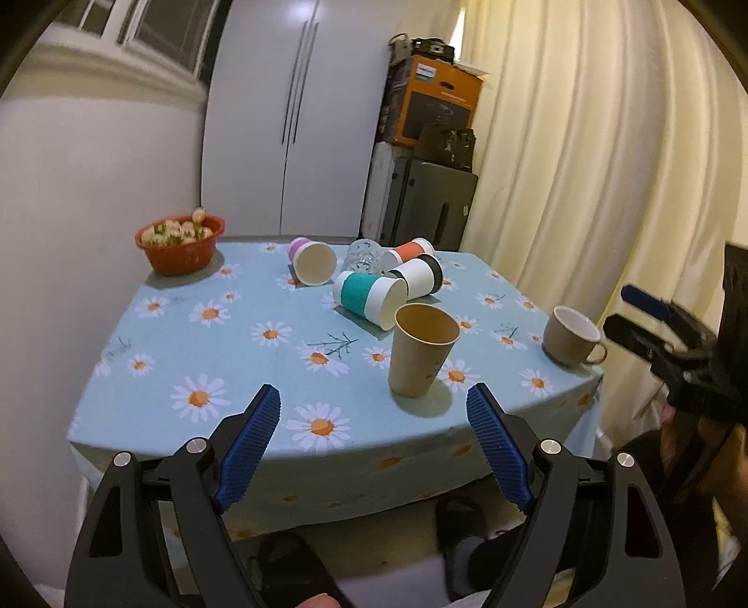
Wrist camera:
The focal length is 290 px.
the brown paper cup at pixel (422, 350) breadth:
0.057 m
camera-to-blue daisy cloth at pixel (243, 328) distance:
0.359 m
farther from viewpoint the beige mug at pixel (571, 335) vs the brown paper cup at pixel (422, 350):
the beige mug
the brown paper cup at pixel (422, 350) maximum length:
0.104 m
